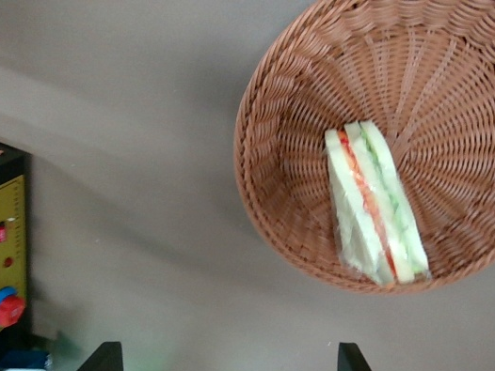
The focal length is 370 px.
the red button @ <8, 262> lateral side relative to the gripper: left
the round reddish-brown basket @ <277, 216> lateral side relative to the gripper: right
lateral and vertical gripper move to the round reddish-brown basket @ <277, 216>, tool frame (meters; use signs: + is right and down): (0.03, -0.03)
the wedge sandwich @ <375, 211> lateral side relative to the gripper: right
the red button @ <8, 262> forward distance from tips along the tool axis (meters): 0.30
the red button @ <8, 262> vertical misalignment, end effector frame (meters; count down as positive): 0.04
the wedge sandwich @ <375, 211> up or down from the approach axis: up
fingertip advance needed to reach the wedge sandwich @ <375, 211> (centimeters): 15
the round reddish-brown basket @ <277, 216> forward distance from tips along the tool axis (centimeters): 23
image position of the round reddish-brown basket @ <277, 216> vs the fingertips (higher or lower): higher
